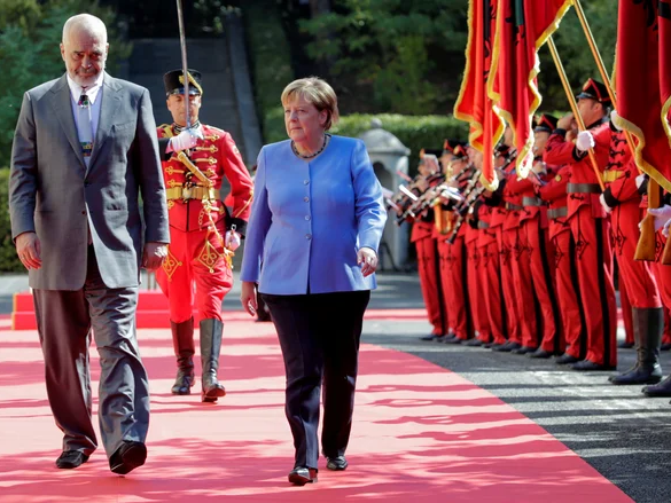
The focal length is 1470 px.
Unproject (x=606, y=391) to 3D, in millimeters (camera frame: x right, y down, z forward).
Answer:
(1907, 986, 10411)

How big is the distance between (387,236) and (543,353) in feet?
57.9

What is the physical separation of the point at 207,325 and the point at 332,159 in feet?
10.6

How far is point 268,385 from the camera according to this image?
1087cm

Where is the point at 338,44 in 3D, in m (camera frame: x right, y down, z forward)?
(0.09, -5.67, 40.28)

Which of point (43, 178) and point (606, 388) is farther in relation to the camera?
point (606, 388)

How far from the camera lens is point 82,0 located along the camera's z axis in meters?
37.4

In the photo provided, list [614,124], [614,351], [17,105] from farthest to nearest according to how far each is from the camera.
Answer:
1. [17,105]
2. [614,351]
3. [614,124]

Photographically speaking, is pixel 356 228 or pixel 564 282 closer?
pixel 356 228

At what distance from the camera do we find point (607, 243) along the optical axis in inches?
482

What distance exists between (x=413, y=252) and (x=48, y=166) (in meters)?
25.4

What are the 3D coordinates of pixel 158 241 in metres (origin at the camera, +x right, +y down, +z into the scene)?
(-0.87, -0.05, 7.29)

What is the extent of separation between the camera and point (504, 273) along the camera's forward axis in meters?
14.7

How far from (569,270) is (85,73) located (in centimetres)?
634

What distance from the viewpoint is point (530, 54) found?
12.7 metres

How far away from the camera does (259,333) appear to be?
16.8 m

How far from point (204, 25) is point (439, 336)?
32.4 meters

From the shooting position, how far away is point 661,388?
10.0 meters

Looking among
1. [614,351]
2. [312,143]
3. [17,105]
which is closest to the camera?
[312,143]

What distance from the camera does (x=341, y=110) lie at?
3975cm

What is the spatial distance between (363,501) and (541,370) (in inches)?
235

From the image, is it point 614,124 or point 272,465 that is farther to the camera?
point 614,124
